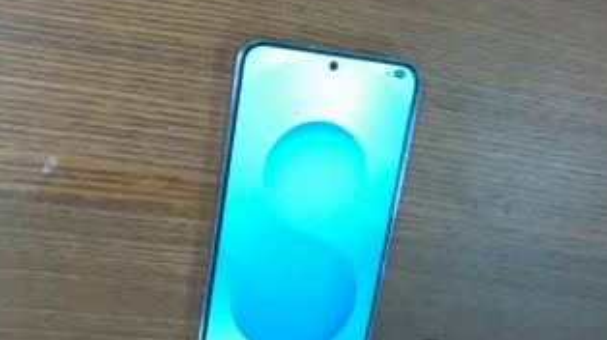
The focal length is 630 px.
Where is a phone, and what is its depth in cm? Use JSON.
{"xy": [321, 109], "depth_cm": 23.5}
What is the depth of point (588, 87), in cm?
26.1
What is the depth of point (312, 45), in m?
0.236
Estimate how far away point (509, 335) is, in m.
0.282
